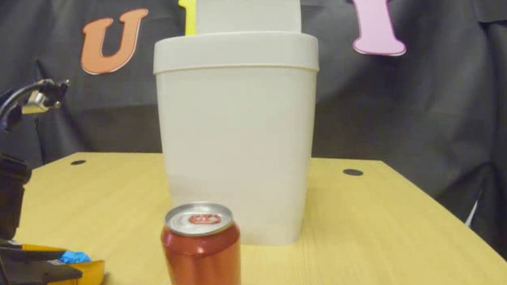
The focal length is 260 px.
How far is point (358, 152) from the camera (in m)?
0.76
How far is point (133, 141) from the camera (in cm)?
87.3
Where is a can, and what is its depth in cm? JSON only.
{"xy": [202, 232], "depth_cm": 18.1}
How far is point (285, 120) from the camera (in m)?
0.28
